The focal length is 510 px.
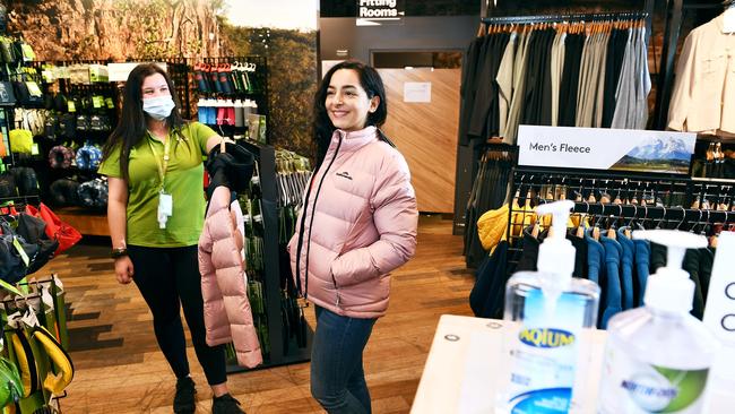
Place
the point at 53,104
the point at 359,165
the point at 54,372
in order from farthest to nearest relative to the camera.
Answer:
the point at 53,104 → the point at 54,372 → the point at 359,165

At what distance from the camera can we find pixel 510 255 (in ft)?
5.96

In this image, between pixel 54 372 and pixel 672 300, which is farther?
pixel 54 372

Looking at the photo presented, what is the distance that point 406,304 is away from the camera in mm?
3896

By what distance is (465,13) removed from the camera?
5676 mm

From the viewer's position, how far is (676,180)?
163 centimetres

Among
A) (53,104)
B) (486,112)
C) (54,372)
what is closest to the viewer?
(54,372)

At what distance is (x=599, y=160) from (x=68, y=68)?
18.2 ft

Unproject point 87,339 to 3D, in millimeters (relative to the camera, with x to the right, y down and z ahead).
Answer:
(-1842, 874, 3348)

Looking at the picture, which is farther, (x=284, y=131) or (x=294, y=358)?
(x=284, y=131)

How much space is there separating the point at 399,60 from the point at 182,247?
4834mm

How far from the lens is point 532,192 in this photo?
212 cm

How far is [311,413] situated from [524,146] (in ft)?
5.43

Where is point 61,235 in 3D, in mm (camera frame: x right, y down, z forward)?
(-1756, 166, 2920)

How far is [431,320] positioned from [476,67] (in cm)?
204

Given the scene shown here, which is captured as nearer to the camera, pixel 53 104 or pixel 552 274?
pixel 552 274

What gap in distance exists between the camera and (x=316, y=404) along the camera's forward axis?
8.52 ft

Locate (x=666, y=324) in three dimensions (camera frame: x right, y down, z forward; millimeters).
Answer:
(350, 137, 596)

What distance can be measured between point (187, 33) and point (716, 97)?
5.32 meters

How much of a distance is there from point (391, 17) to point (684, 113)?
3262 mm

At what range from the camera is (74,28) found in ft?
19.1

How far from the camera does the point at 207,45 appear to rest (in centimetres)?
603

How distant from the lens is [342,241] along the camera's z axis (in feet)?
5.17
